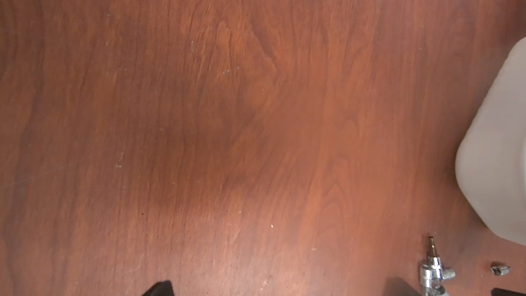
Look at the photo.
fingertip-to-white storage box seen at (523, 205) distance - 23.5 cm
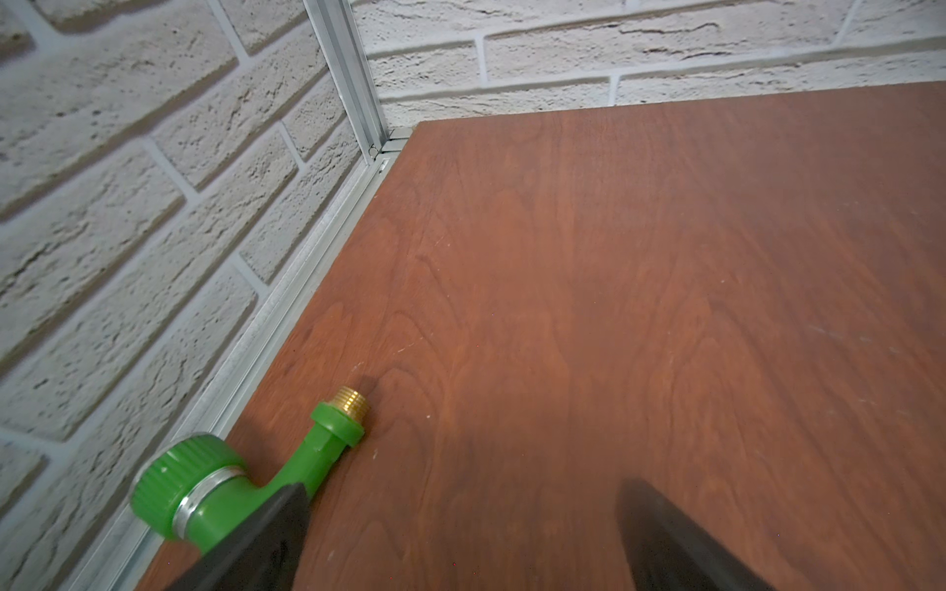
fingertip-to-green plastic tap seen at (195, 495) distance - 13.1 cm
